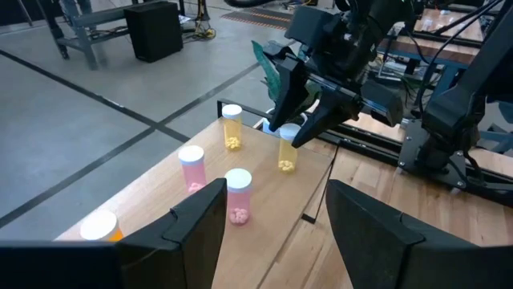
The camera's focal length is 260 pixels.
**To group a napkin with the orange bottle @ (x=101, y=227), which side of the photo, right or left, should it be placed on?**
left

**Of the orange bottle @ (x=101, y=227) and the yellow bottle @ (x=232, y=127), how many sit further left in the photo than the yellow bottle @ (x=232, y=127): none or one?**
one

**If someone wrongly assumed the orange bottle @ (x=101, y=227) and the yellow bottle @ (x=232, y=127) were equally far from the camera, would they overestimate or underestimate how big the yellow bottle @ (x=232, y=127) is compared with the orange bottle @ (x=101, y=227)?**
underestimate

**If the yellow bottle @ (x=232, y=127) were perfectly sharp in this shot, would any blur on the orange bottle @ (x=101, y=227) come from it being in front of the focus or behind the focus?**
in front of the focus

